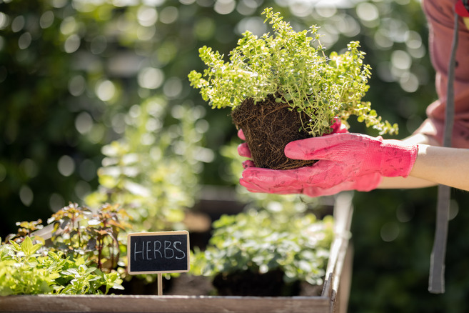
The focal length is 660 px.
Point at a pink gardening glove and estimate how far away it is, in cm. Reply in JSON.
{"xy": [334, 166], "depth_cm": 82.2}
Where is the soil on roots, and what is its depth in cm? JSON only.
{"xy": [270, 131], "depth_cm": 85.1}
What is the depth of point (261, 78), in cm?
82.6
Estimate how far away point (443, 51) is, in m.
1.057
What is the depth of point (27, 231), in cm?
88.1
